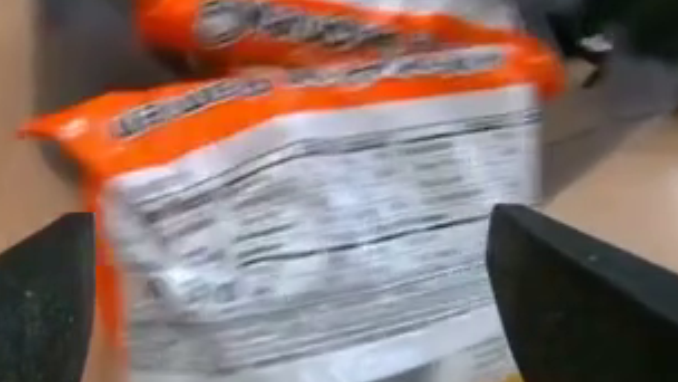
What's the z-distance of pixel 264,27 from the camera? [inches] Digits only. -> 7.7
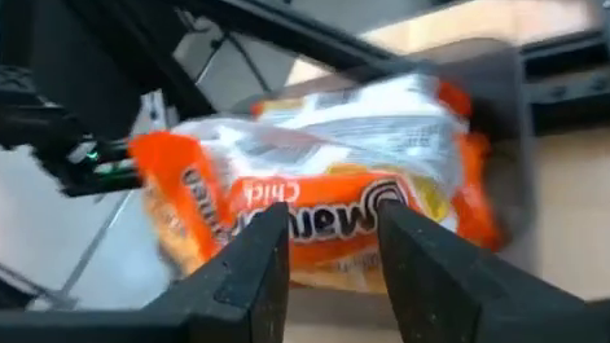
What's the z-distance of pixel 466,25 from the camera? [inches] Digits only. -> 15.0
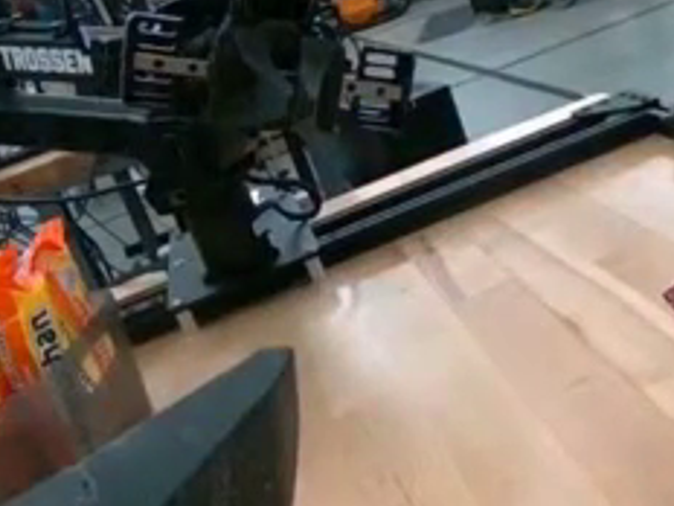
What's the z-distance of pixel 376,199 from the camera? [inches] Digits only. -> 32.4
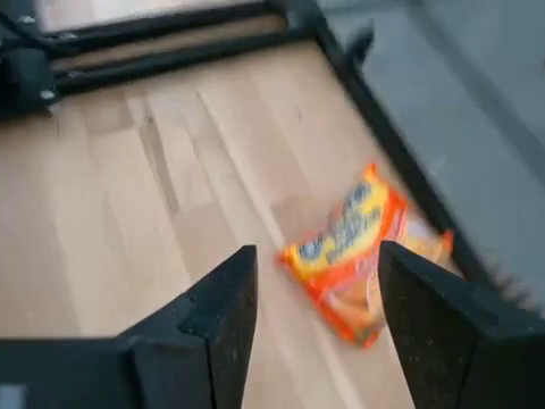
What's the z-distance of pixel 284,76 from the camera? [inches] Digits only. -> 17.4
